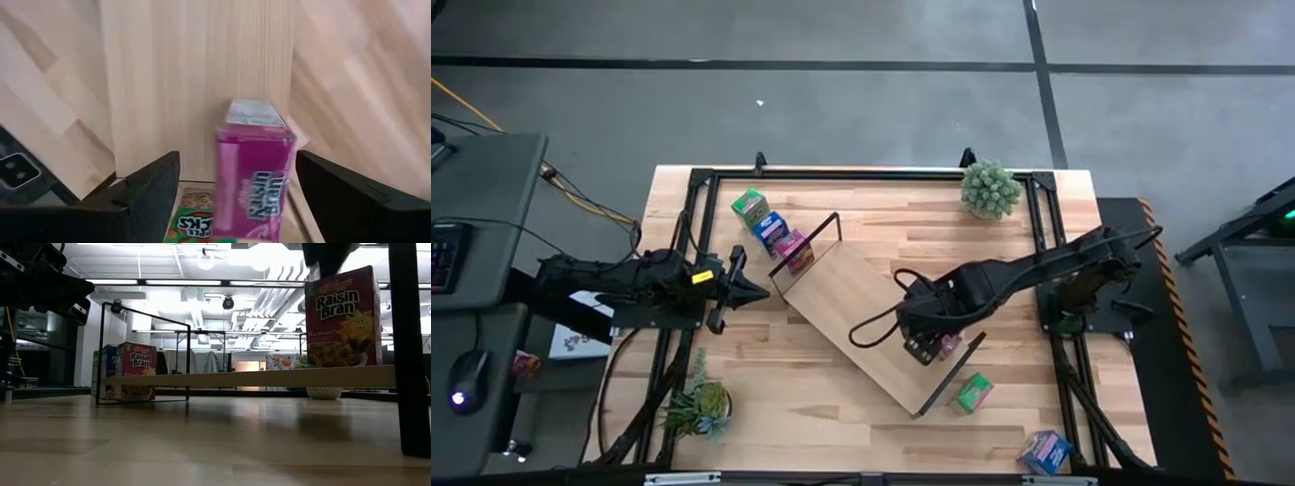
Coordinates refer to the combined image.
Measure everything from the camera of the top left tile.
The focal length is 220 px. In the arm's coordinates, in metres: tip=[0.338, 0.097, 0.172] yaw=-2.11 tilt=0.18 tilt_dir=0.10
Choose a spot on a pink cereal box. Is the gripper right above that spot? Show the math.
Pink cereal box: pixel (255, 178)
Going straight down, the gripper lands at: (242, 153)
Offset right in the image ≈ 0.008 m
Offset up in the image ≈ -0.015 m
Image right, in the arm's axes = (cos(yaw), sin(yaw)) = (cos(-2.11), sin(-2.11)) = (-0.513, -0.858)
Image up, in the arm's axes = (-sin(yaw), cos(yaw)) = (0.858, -0.513)
Move = offset right × image right + offset up × image up = 0.008 × (-0.513, -0.858) + (-0.015) × (0.858, -0.513) = (-0.017, 0.001) m
New position = tip + move = (0.338, 0.097) + (-0.017, 0.001) = (0.321, 0.098) m
Length of the move = √((-0.017)² + 0.001²) = 0.017 m
Lined up (within 0.02 m)? 0.017 < 0.02, so yes
